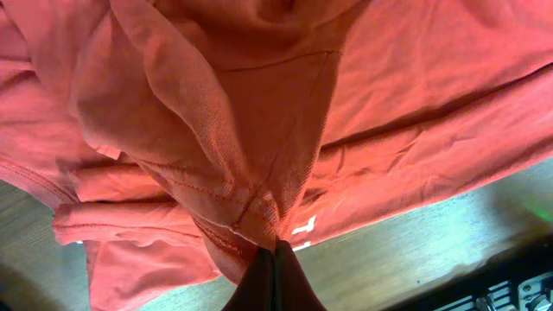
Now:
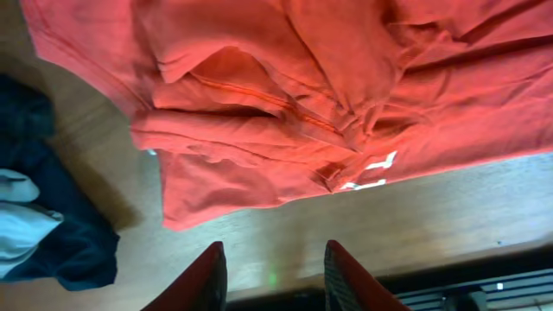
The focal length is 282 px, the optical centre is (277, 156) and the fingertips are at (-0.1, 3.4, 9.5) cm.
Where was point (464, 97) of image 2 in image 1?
[359, 168]
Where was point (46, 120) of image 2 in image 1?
out of view
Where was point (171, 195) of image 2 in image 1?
[100, 285]
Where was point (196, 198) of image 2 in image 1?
[128, 283]
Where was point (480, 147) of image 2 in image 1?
[382, 205]
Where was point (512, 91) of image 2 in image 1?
[392, 161]
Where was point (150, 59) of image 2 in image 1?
[76, 154]
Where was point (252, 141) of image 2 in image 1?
[181, 223]
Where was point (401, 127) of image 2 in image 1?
[314, 197]
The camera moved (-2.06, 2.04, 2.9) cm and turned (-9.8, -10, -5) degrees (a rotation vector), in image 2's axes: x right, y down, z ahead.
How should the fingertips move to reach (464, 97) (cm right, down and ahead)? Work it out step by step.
In image 1: (359, 168)
Lens distortion: small
Corrected for the turn = (359, 168) rotated by (9.8, 10, 5) degrees = (417, 129)
Shift in x = 417 - 464 = -47 px
Pixels from centre = 417 - 277 = 140 px
Depth = (focal length * move right - pixels from centre * move ahead) / shift = (282 * (-2.06) - 140 * 2.9) / (-47) = (-580.92 - 406) / (-47) = -986.92 / (-47) = 21.0 cm
Right of the camera: about 14.1 cm
Down from the camera: about -4.5 cm
Offset = (right, down, depth) - fingertips = (14.1, -4.5, 21.0) - (-0.1, 3.4, 9.5) = (14.2, -7.9, 11.5) cm
If I closed now, would that point be between the fingertips? no
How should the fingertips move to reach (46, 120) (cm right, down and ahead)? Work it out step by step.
In image 1: out of view, so can't triangulate
Depth: about 23.7 cm
Right of the camera: about -19.8 cm
Down from the camera: about -3.0 cm
Offset = (right, down, depth) - fingertips = (-19.8, -3.0, 23.7) - (-0.1, 3.4, 9.5) = (-19.7, -6.4, 14.2) cm
If I closed now, would that point be between the fingertips? no
